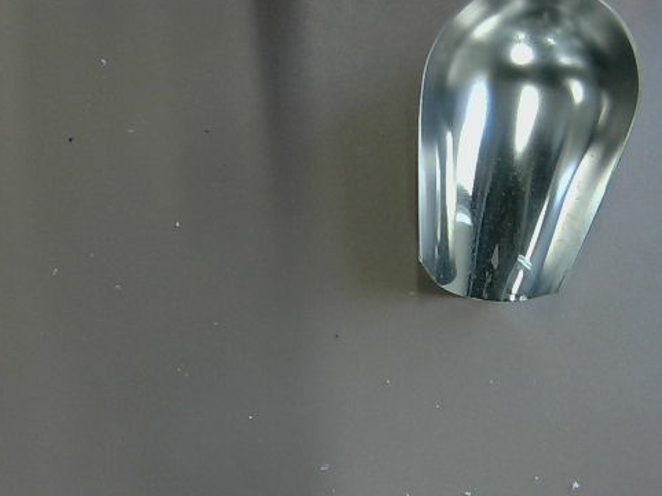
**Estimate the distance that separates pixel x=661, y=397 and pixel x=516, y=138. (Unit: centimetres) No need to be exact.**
roughly 15 cm

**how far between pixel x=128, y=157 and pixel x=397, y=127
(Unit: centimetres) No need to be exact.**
roughly 14 cm

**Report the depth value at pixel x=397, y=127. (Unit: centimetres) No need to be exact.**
roughly 32 cm

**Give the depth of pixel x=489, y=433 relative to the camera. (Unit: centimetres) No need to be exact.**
roughly 31 cm

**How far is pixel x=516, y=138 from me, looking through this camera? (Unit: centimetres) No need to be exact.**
roughly 30 cm

